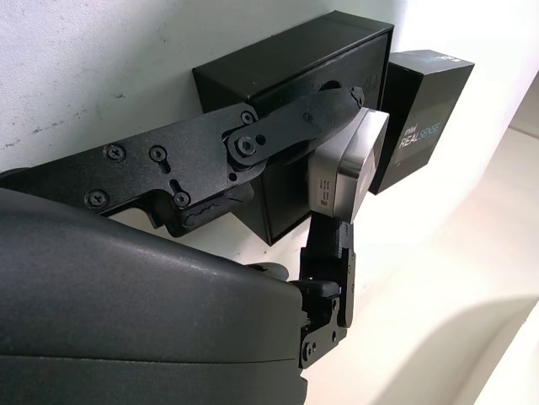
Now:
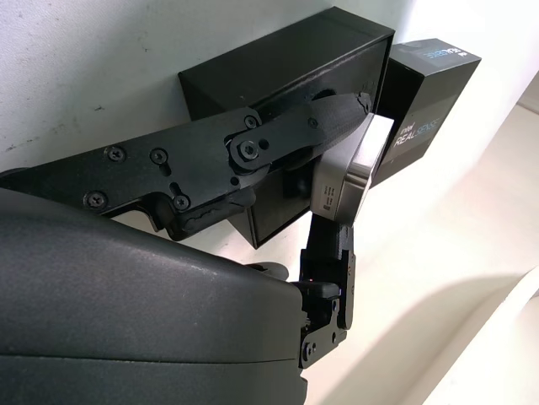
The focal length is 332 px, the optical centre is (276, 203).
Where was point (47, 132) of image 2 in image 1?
[71, 117]
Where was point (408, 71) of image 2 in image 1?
[407, 72]
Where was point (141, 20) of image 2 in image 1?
[161, 11]
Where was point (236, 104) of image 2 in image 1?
[250, 86]
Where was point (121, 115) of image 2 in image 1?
[140, 104]
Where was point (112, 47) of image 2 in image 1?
[134, 36]
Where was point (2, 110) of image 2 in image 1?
[31, 91]
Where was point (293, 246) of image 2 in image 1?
hidden
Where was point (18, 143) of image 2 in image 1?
[44, 125]
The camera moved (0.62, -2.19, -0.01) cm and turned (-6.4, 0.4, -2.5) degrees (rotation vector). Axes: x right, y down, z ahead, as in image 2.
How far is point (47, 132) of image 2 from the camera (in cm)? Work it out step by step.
In image 1: (71, 117)
Lens distortion: small
Corrected for the turn = (71, 117) rotated by (6.4, -0.4, 2.5) degrees = (65, 66)
Disparity in y = 66 − 132 = -66 px
Pixels from centre = 66 − 203 = -137 px
Depth = (focal length × move down − pixels from centre × move ahead) / disparity = (332 × (-2.19) − (-137) × (-0.01)) / (-66) = (-727.08 − 1.37) / (-66) = -728.45 / (-66) = 11.0 cm
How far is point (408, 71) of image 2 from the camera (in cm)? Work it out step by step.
In image 1: (407, 72)
Lens distortion: small
Corrected for the turn = (407, 72) rotated by (6.4, -0.4, 2.5) degrees = (418, 34)
Disparity in y = 34 − 71 = -37 px
Pixels from centre = 34 − 203 = -169 px
Depth = (focal length × move down − pixels from centre × move ahead) / disparity = (332 × (-2.19) − (-169) × (-0.01)) / (-37) = (-727.08 − 1.69) / (-37) = -728.77 / (-37) = 19.7 cm
